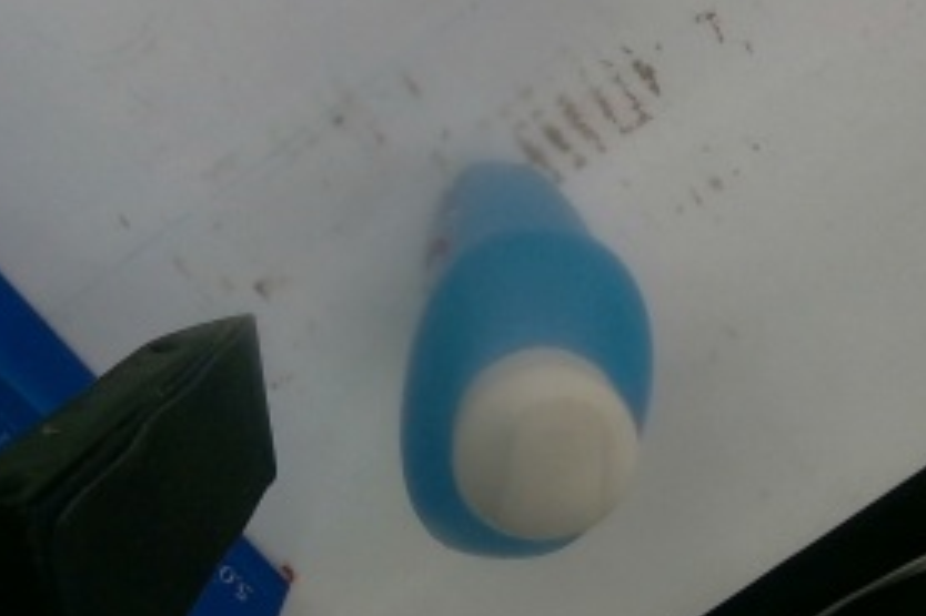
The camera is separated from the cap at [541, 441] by 12 cm.
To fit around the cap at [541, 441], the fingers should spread 3 cm.
